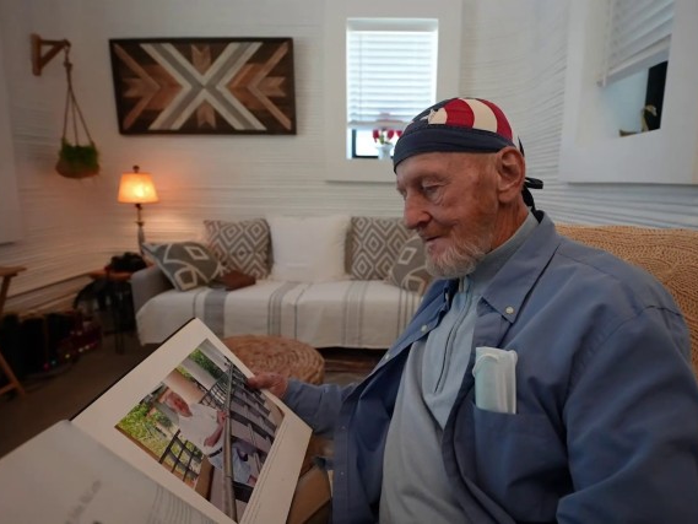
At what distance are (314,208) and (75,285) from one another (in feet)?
6.01

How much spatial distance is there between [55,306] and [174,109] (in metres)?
1.63

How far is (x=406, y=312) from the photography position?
2307 mm

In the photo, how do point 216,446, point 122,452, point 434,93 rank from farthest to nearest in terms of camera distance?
point 434,93 > point 216,446 > point 122,452

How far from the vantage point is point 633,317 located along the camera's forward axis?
0.48 m

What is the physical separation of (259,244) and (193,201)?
29.5 inches

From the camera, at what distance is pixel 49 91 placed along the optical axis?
9.50 feet

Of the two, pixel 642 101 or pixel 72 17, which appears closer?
pixel 642 101

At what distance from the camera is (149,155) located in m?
3.22

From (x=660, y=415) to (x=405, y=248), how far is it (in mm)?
2169

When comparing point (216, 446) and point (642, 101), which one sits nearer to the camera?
point (216, 446)

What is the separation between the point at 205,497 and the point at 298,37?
3105mm

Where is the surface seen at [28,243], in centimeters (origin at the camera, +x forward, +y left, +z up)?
(271, 202, 12)

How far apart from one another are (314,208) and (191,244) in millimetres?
944

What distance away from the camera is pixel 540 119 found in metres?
2.30

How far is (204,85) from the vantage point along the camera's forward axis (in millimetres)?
3020

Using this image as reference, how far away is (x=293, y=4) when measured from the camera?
9.48 feet

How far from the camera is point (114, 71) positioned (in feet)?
10.2

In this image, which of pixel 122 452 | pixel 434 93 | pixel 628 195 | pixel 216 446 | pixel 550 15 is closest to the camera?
pixel 122 452

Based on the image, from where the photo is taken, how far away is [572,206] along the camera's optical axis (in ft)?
6.12

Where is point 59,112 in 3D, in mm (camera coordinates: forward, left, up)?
(2971, 2018, 1059)

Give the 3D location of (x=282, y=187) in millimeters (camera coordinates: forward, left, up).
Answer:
(3157, 510, 601)

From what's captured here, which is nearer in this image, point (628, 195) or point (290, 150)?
point (628, 195)
